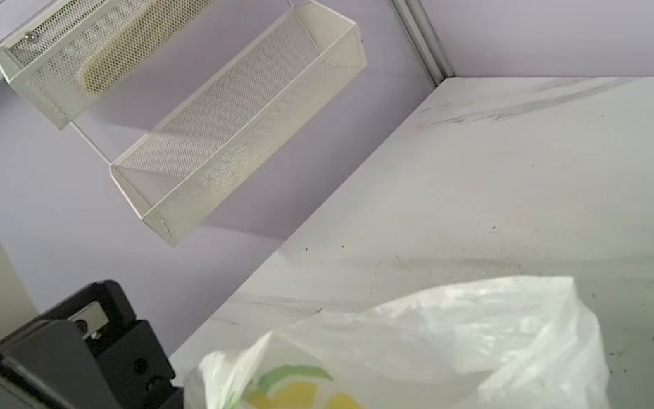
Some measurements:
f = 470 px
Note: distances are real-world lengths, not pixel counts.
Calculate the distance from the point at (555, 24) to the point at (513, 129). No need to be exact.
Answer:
0.13m
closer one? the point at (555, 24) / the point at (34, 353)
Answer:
the point at (34, 353)
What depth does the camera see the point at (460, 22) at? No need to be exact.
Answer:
0.69m
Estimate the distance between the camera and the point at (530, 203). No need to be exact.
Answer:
0.46m
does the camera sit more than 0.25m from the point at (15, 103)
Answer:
yep
